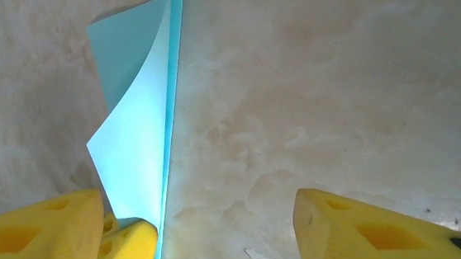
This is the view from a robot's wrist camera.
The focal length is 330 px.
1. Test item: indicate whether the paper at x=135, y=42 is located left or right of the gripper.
left
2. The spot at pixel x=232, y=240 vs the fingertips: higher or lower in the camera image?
Lower.
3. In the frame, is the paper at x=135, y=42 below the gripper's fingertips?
No.
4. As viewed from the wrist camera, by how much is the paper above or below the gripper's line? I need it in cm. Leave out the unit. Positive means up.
1.0
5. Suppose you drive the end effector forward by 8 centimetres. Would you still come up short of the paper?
Yes.
